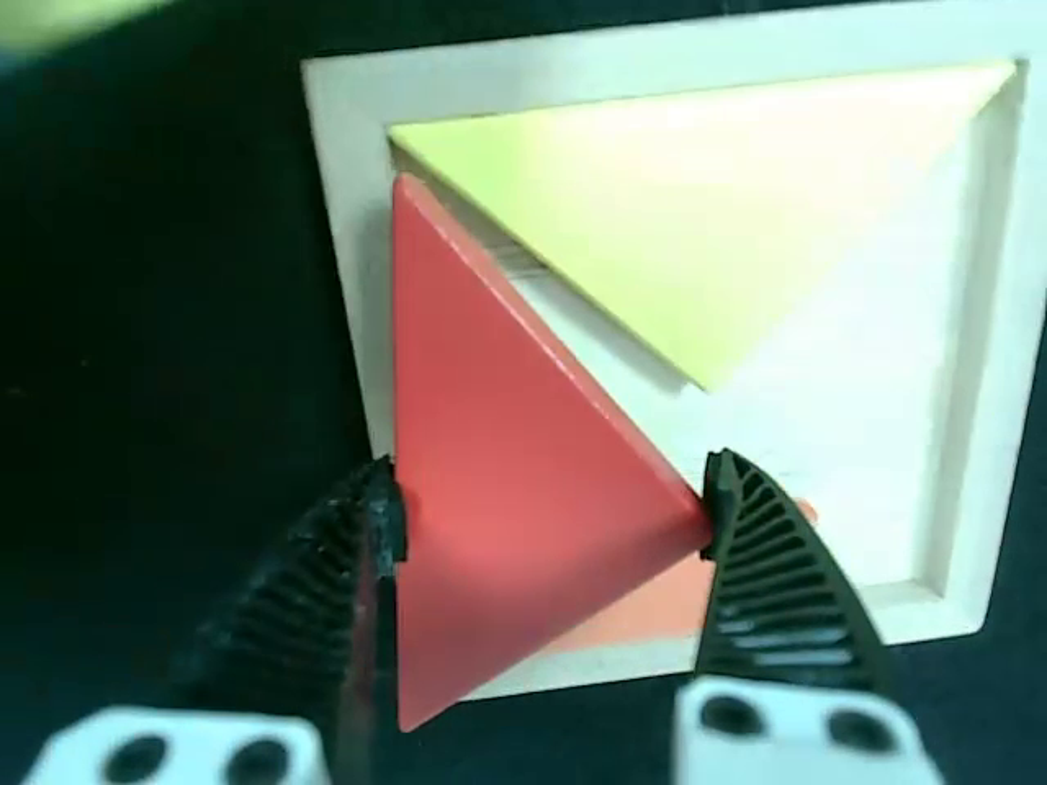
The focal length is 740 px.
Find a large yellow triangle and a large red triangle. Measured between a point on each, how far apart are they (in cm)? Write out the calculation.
Large yellow triangle: pixel (705, 231), depth ≈ 12.4 cm
Large red triangle: pixel (506, 491), depth ≈ 12.4 cm
Offset in the image plane ≈ 5.5 cm
Depth offset = 12.4 - 12.4 = 0.0 cm
Total distance = √(offset in the image plane² + depth offset²) = √(5.5² + 0.0²) = 5.5 cm
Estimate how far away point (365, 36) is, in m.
0.112
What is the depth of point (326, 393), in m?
0.132
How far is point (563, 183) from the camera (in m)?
0.119
